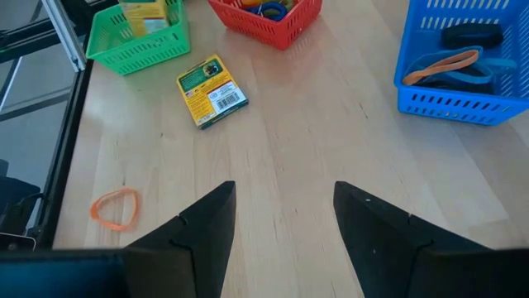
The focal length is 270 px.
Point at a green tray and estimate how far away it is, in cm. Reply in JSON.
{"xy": [126, 53], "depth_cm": 39.6}
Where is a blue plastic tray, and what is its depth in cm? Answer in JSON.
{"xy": [434, 15], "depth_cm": 31.5}
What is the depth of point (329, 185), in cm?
27.3
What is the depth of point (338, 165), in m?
0.28
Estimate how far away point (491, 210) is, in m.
0.23
